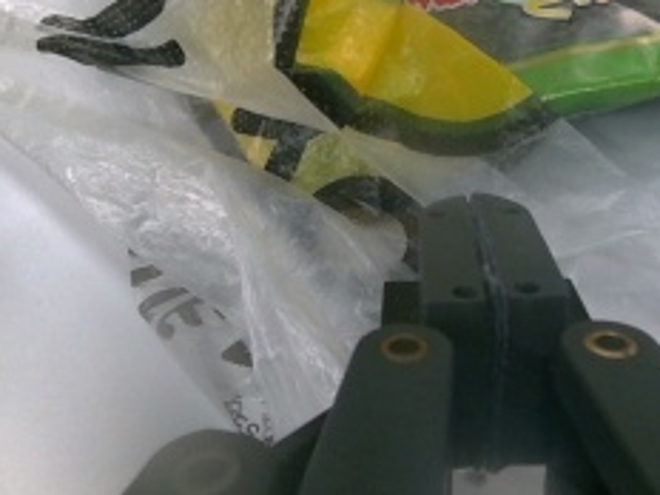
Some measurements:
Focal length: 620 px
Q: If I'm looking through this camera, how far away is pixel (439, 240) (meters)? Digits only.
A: 0.085
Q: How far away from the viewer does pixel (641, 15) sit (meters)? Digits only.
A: 0.115
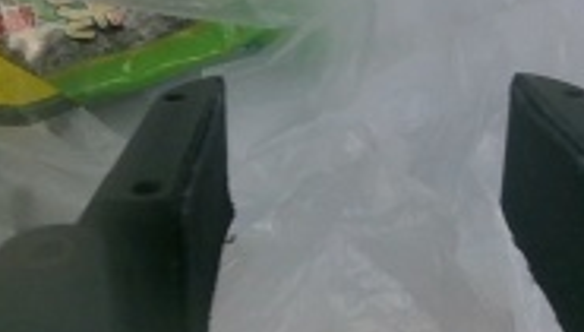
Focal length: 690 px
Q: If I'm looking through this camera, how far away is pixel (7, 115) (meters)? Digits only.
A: 0.208
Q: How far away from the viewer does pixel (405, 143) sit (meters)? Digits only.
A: 0.207
